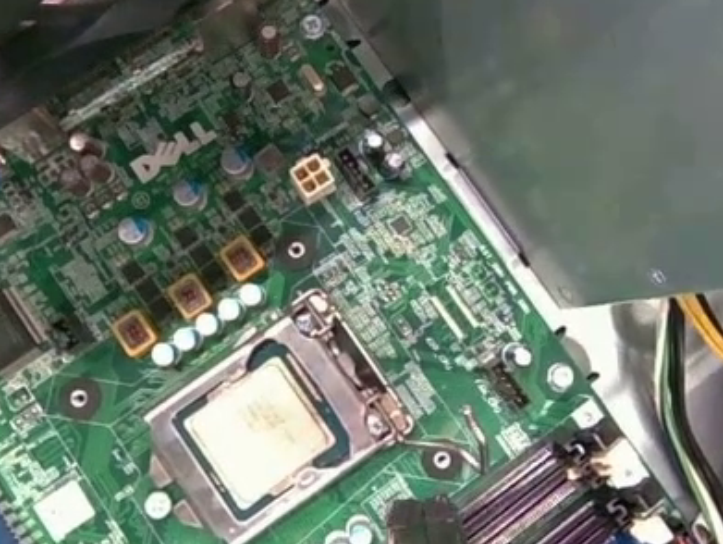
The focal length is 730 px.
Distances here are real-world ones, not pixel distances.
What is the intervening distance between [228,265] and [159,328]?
0.094ft

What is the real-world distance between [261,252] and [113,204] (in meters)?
0.047

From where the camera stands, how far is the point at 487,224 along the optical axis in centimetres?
23.1

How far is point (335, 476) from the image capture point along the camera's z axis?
0.211 meters

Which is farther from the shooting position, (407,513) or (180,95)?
(180,95)

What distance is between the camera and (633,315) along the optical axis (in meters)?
0.235

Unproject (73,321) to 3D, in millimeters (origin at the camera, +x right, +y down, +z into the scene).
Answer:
(-84, 14, 217)

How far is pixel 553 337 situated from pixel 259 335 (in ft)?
0.292

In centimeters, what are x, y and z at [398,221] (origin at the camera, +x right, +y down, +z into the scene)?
(1.1, -1.6, 22.5)

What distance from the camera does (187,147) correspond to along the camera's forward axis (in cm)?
22.4

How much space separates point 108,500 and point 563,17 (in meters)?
0.177

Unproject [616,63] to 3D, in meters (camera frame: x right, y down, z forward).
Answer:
(0.044, -0.036, 0.122)

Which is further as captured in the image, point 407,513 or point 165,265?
point 165,265

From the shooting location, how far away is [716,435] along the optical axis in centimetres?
23.4

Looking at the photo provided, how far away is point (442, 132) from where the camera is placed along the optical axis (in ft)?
0.751

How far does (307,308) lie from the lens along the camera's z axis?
21.8 centimetres

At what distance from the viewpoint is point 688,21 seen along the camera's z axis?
100mm

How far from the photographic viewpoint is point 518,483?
21.5 cm

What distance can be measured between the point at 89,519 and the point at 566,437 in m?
0.140

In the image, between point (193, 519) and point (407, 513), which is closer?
point (407, 513)

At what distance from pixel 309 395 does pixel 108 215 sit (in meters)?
0.081
